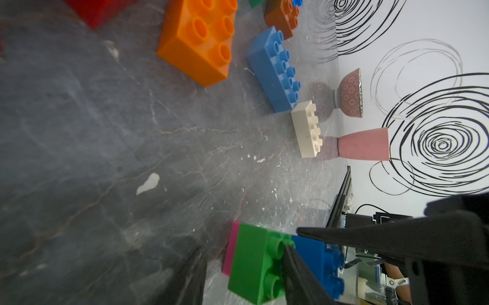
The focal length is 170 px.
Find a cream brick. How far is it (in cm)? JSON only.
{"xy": [307, 129], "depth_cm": 21.5}
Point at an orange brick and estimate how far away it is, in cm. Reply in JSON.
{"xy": [201, 39], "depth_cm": 7.9}
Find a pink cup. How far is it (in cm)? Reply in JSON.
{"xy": [365, 143], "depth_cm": 42.5}
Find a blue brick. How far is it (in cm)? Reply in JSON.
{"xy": [317, 258], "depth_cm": 9.6}
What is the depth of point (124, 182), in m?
0.071
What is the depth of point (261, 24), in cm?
16.9
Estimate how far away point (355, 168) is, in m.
0.628
